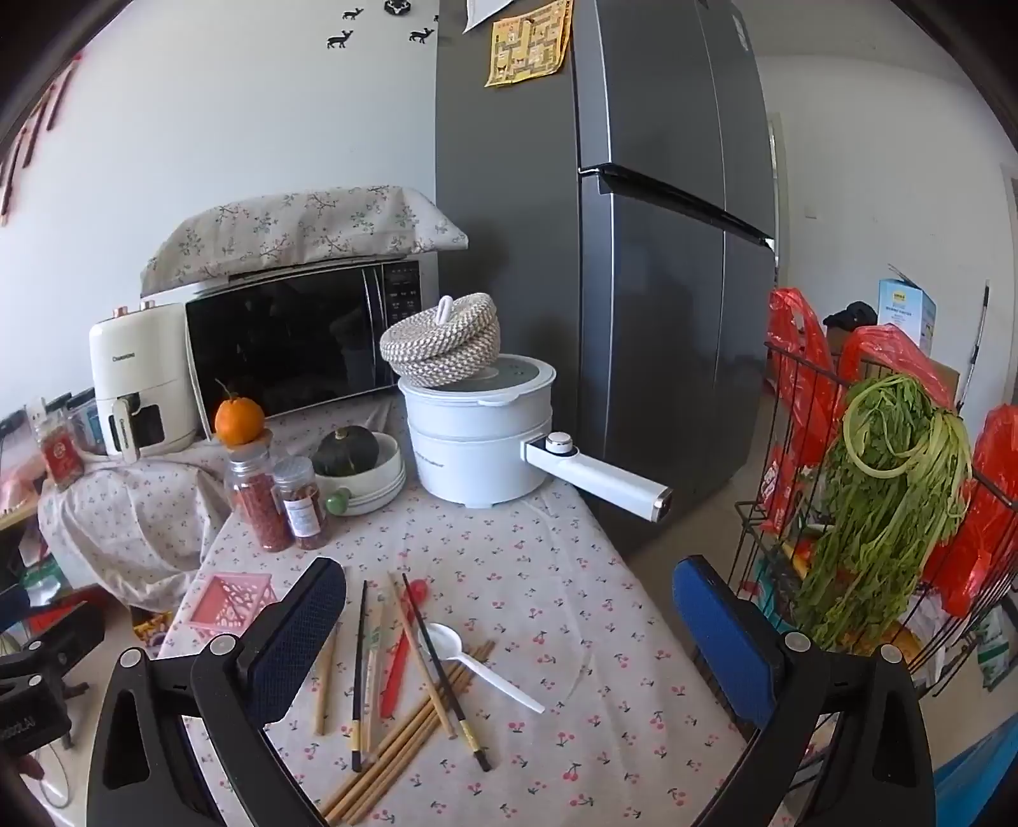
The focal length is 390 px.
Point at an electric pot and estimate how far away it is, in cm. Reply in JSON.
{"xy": [485, 446], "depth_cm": 52.1}
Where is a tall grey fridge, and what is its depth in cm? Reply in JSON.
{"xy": [609, 191], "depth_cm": 49.1}
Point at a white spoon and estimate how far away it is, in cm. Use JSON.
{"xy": [446, 641], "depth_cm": 35.7}
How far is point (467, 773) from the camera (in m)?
0.230
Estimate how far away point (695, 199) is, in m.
0.608
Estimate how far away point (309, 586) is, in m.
0.085
